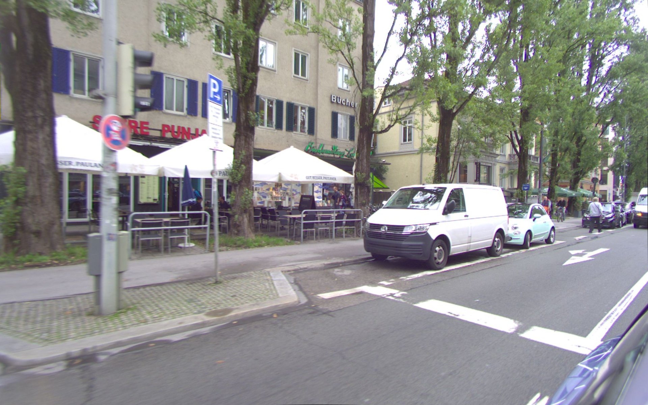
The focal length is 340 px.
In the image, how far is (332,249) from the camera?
9411 mm

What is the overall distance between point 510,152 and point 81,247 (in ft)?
135

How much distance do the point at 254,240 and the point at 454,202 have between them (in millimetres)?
5628

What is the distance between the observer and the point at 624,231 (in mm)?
17174

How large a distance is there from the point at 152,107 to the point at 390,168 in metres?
29.7

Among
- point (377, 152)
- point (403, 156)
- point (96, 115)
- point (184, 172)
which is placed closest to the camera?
point (184, 172)

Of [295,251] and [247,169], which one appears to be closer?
[295,251]

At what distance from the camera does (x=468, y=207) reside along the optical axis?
8258mm

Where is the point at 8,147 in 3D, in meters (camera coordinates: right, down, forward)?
(-6.89, -1.09, 7.41)

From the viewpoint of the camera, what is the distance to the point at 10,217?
6.72 meters

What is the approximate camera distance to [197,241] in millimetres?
9863

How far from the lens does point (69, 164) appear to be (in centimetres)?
792

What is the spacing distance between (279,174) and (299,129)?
8513 millimetres

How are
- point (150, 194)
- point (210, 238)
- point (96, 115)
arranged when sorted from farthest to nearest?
point (150, 194), point (96, 115), point (210, 238)

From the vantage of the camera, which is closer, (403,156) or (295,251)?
(295,251)

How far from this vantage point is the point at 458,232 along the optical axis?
7841 mm

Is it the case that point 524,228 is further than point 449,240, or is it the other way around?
point 524,228

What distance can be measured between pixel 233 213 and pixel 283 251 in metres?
2.31

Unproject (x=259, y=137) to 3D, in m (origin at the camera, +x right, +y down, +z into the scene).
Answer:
(-3.23, -3.18, 18.05)

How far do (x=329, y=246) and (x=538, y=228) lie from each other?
7.28 m

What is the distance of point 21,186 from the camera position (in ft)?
22.5

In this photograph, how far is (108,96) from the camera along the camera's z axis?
402 centimetres

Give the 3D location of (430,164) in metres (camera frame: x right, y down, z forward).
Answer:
(9.65, -2.91, 29.30)
